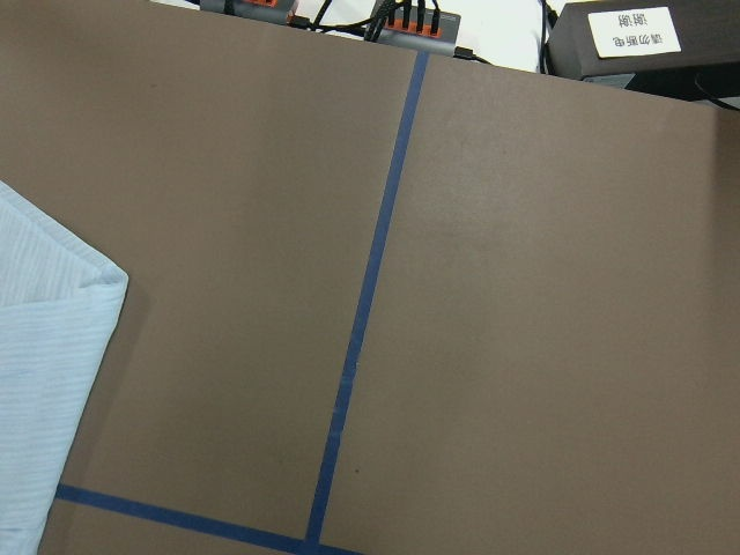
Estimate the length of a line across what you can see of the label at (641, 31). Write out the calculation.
Physical size ~ 7.9 cm
Edges: (593, 36), (674, 29)
Size in pixels = sqrt((674 - 593)**2 + (36 - 29)**2) = 81 px
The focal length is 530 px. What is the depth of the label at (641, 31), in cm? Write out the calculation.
Depth = focal length * physical size / size in pixels = 530 * 7.9 / 81 = 51.7 cm
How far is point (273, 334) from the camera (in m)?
0.402
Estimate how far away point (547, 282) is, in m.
0.413
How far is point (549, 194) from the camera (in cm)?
43.0
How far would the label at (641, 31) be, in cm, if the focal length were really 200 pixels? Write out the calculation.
Depth = focal length * physical size / size in pixels = 200 * 7.9 / 81 = 19.5 cm
